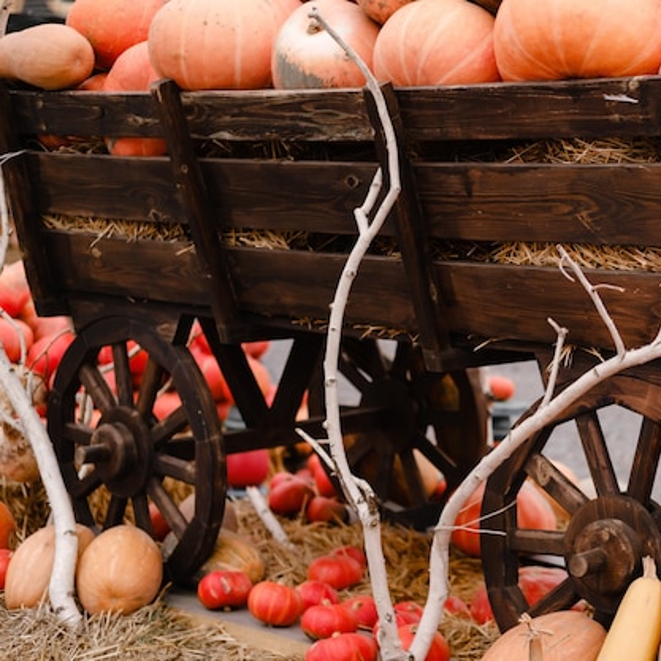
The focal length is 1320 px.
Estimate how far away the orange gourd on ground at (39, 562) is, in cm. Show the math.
Edges: (78, 525), (10, 609)
Actual size ≈ 32.3 cm
Size in pixels = √((78 − 10)² + (609 − 525)²) = 108 px
Depth = focal length × actual size ÷ size in pixels = 1320 × 32.3 ÷ 108 = 394.8 cm
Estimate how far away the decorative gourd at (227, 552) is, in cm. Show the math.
Edges: (197, 574), (264, 574)
Actual size ≈ 21.0 cm
Size in pixels = 264 − 197 = 67 px
Depth = focal length × actual size ÷ size in pixels = 1320 × 21.0 ÷ 67 = 413.7 cm
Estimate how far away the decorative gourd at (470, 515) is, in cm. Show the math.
Edges: (451, 539), (551, 505)
Actual size ≈ 36.5 cm
Size in pixels = √((551 − 451)² + (539 − 505)²) = 106 px
Depth = focal length × actual size ÷ size in pixels = 1320 × 36.5 ÷ 106 = 454.5 cm
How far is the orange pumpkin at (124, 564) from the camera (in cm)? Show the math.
Edges: (119, 525), (119, 614)
Actual size ≈ 26.0 cm
Size in pixels = 614 − 525 = 89 px
Depth = focal length × actual size ÷ size in pixels = 1320 × 26.0 ÷ 89 = 385.6 cm
